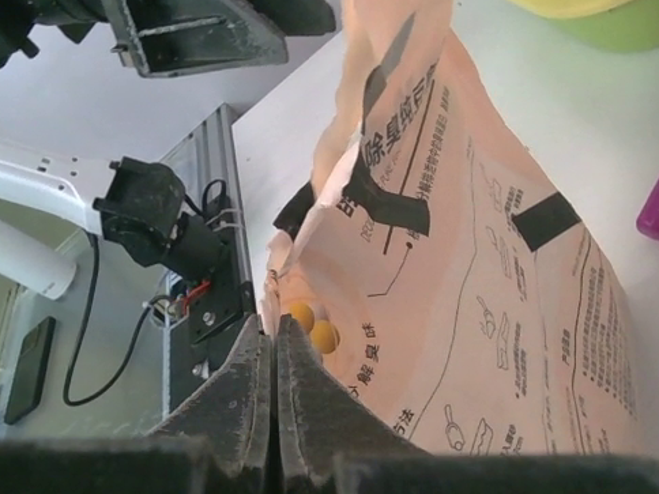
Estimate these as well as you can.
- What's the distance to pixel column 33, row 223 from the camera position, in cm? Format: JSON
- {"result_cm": 98.1}
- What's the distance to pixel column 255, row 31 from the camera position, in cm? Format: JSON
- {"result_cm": 27.9}
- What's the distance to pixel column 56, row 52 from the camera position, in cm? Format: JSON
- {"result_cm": 77.5}
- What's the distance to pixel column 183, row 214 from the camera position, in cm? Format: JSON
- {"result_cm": 61.4}
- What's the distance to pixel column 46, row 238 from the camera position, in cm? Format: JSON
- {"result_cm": 99.6}
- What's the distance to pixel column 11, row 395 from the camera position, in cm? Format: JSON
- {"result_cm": 80.9}
